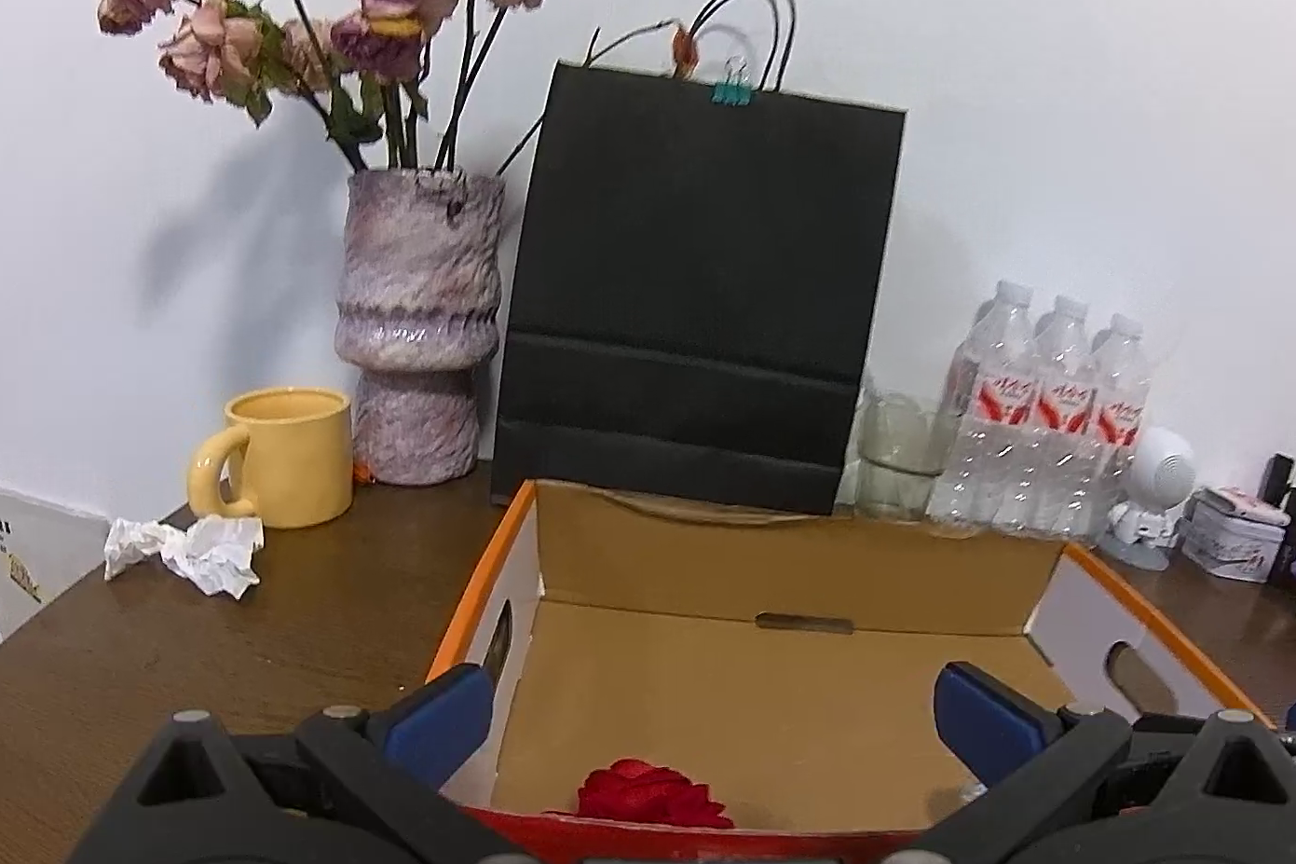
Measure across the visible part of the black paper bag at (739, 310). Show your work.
True size ≈ 25.0 cm
Edges: (513, 276), (871, 331)
Size in the image = √((871 − 513)² + (331 − 276)²) = 362 px
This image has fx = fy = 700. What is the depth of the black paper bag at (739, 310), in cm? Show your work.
Depth = focal length × true size / size in the image = 700 × 25.0 / 362 = 48.3 cm
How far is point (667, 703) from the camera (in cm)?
31.6
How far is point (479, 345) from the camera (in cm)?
48.8
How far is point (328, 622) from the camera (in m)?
0.32
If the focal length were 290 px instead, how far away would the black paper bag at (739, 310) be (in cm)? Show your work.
Depth = focal length × true size / size in the image = 290 × 25.0 / 362 = 20.0 cm
